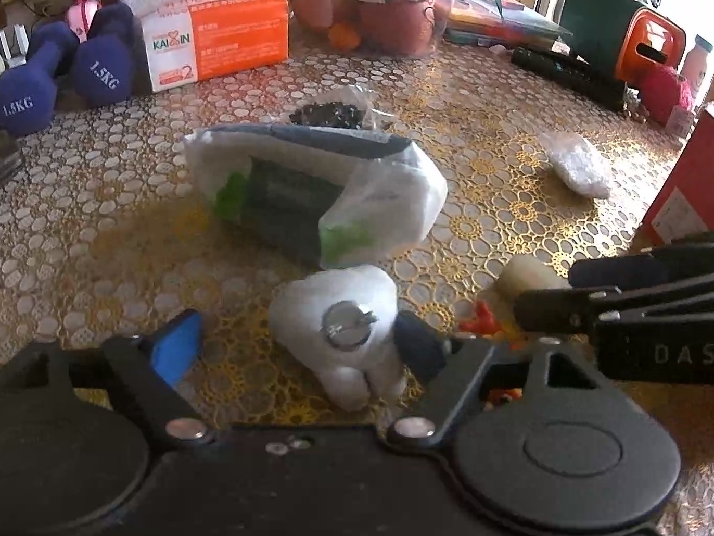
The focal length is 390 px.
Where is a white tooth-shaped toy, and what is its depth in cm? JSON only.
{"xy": [336, 329], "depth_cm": 13.3}
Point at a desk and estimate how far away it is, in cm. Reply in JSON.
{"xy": [102, 194], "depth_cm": 21.9}
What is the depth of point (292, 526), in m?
0.040
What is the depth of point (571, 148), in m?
0.234
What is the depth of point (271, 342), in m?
0.158
